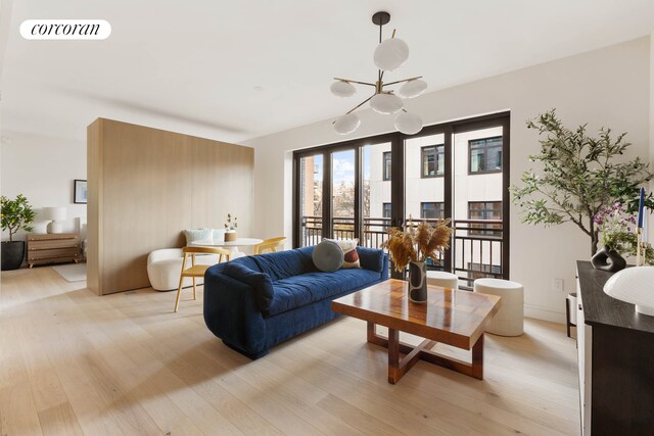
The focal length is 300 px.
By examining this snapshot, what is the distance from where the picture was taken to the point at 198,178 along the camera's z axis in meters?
5.09

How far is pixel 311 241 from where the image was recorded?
587 centimetres

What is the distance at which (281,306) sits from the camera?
2.47 meters

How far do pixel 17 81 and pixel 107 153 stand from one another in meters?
1.12

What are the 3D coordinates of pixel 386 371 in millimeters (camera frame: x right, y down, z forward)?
(428, 1098, 2158)

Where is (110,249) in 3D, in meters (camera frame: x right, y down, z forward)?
(-2.93, 0.43, 4.09)

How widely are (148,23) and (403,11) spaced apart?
2.06 meters

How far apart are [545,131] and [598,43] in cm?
84

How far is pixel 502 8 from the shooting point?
2.30 meters

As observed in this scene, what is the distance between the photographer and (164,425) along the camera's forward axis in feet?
5.34

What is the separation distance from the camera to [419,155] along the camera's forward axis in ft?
14.3

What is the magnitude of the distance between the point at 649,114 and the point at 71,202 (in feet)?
30.1

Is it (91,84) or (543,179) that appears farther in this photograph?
(91,84)

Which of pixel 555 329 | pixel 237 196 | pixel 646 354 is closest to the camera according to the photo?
pixel 646 354

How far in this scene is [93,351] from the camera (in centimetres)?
245

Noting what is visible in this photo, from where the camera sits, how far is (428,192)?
430cm

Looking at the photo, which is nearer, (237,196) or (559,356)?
(559,356)

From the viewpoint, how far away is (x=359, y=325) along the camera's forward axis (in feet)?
9.96

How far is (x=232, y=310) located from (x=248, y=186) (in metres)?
3.87

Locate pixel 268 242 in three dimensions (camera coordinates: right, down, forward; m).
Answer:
(-0.83, 0.35, 4.24)

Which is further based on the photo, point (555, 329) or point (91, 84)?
point (91, 84)

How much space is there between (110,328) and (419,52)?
4.03 meters

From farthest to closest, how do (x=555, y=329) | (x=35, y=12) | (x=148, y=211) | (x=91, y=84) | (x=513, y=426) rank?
(x=148, y=211), (x=91, y=84), (x=555, y=329), (x=35, y=12), (x=513, y=426)
